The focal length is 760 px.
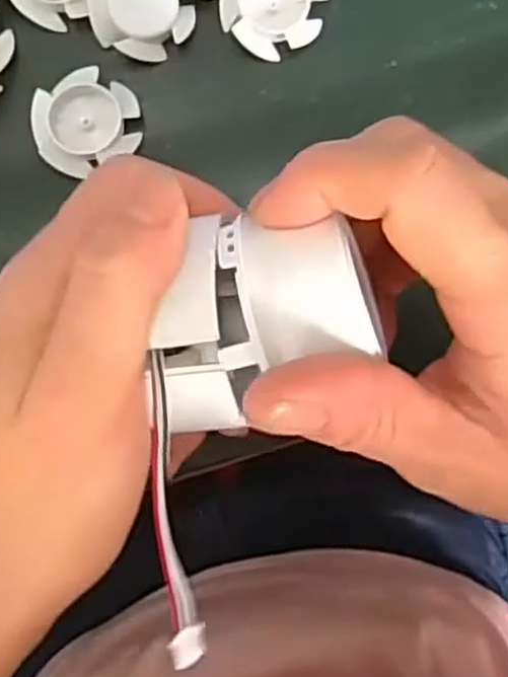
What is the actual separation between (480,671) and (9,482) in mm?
310

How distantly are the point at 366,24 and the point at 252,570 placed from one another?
0.946 feet

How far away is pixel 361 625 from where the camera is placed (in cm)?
40.8

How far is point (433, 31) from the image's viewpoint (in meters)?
0.298

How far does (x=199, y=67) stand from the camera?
0.970 ft

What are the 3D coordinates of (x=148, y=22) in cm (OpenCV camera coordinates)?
(-4.1, -12.4, 28.1)

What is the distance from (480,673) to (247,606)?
0.116 metres

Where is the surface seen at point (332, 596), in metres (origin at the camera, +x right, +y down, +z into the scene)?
(0.040, 0.128, 0.423)

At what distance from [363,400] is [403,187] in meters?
0.046

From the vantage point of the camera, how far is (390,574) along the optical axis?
44.1 cm

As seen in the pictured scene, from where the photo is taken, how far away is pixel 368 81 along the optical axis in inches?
11.75

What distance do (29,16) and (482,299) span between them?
21.5 centimetres

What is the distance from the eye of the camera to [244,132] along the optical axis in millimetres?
299

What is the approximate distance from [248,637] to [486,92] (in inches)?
11.09

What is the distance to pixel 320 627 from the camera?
40.8 centimetres

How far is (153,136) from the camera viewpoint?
0.292 metres

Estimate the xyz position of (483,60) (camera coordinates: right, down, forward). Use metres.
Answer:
(0.094, -0.114, 0.299)

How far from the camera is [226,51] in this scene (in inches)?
11.65
